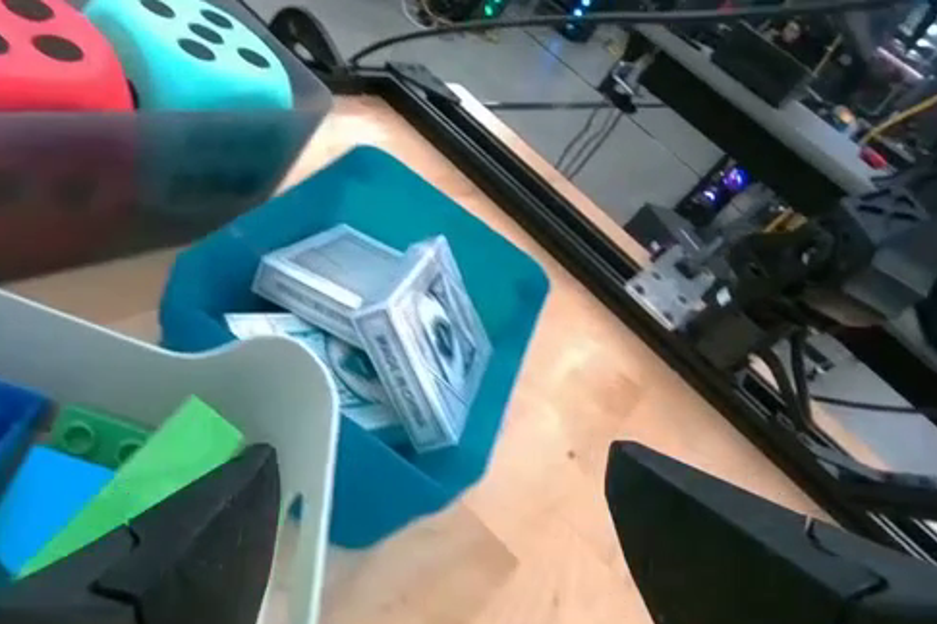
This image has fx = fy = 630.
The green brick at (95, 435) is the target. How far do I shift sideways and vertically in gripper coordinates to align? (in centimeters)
left by 9.6 cm, down by 3.2 cm
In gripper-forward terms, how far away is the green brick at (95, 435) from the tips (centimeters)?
around 7.1 cm
